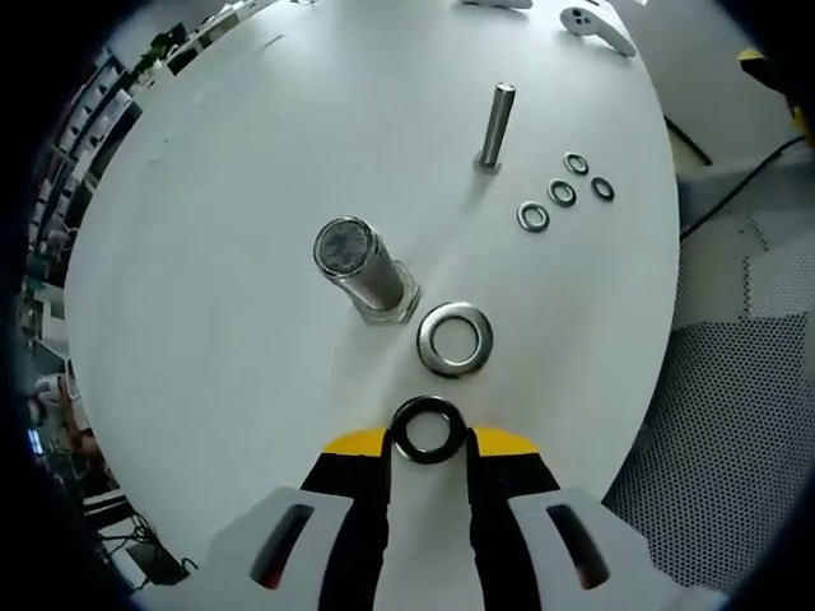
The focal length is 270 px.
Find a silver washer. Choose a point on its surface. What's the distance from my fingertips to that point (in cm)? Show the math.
Where the fingertips would meet: at (420, 414), depth ≈ 12.4 cm
Silver washer: at (460, 311), depth ≈ 13.3 cm
Forward = object depth - fingertip depth = 13.3 - 12.4 = 0.9 cm
Right of the fingertips ≈ 2.0 cm
Down from the fingertips ≈ -5.0 cm
Total distance = sqrt(forward^2 + right^2 + down^2) = sqrt(0.9^2 + 2.0^2 + (-5.0)^2) = 5.5 cm
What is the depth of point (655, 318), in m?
0.128
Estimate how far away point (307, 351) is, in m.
0.133
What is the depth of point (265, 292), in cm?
13.9
